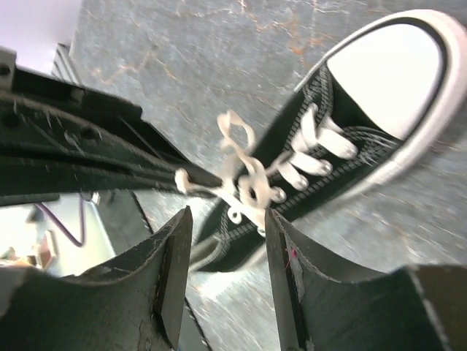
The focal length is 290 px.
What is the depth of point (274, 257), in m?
0.115
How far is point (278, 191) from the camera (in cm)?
18.2
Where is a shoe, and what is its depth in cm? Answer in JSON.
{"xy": [372, 106], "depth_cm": 15.6}
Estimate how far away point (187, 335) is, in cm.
35.8
